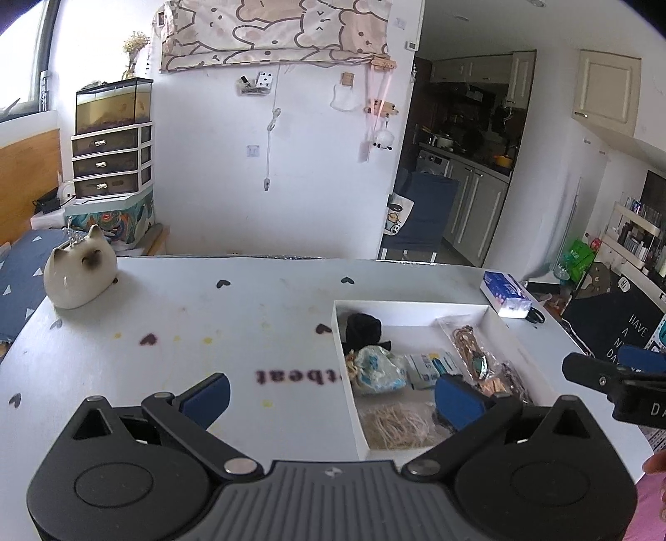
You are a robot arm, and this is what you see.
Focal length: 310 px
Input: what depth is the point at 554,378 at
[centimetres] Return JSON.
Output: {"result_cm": 46.7}
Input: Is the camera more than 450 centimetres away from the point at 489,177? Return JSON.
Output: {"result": false}
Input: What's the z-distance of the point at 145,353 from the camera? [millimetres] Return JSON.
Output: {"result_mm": 403}
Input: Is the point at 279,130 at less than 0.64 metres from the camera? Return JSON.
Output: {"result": false}
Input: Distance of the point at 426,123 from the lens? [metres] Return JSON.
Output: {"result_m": 3.051}
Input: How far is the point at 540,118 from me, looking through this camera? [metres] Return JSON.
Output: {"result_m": 1.420}
